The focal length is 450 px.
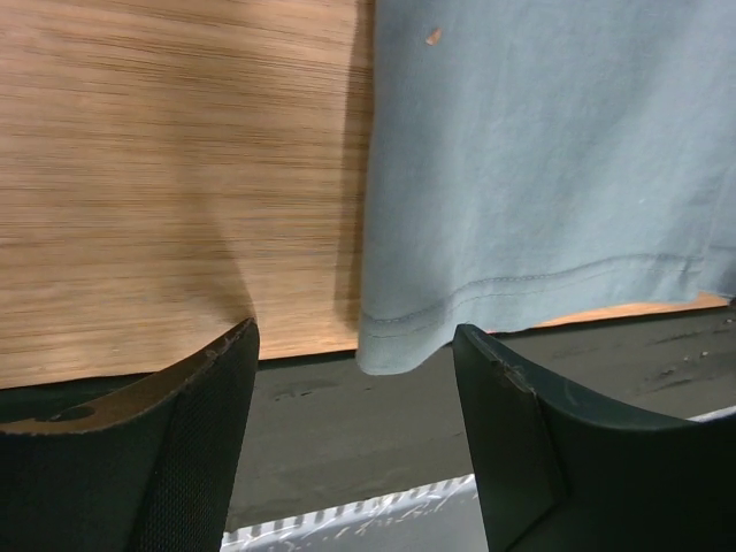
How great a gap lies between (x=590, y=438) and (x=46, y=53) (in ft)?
0.40

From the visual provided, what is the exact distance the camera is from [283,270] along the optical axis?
0.462ft

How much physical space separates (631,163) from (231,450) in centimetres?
16.0

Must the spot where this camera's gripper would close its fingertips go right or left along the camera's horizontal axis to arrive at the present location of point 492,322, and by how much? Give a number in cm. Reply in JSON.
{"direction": "right", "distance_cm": 5.0}

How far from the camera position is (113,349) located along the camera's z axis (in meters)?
0.14

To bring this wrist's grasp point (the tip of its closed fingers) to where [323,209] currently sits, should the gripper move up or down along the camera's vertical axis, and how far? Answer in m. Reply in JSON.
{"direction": "up", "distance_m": 0.038}

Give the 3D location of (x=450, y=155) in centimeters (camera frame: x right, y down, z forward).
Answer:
(2.2, -3.4, 12.5)

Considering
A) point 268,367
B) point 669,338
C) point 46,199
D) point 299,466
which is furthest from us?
point 669,338

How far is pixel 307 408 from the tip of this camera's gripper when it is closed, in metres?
0.05

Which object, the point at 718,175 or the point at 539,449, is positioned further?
the point at 718,175

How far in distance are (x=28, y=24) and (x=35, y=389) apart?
4.05 inches

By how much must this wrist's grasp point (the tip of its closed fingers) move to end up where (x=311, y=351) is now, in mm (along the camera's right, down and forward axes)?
(-18, 8, 16)

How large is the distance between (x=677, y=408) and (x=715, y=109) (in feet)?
0.79

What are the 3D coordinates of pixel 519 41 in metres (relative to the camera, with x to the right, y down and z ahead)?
(0.039, -0.062, 0.117)

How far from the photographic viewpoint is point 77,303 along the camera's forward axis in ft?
0.41

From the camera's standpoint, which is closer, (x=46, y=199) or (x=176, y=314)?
(x=46, y=199)

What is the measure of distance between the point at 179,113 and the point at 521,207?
4.15 inches

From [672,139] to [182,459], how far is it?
7.18 inches

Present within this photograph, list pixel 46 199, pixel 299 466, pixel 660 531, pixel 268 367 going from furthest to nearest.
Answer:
pixel 299 466 → pixel 268 367 → pixel 46 199 → pixel 660 531

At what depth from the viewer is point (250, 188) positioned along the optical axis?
0.12 metres

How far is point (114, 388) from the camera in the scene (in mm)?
145

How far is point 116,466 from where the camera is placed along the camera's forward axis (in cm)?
6.3

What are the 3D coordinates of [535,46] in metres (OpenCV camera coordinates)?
(0.045, -0.062, 0.120)

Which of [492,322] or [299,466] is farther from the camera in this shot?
[299,466]

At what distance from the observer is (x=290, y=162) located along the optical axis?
0.12 m

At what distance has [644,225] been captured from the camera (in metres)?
0.18

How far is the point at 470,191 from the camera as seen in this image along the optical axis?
5.40 inches
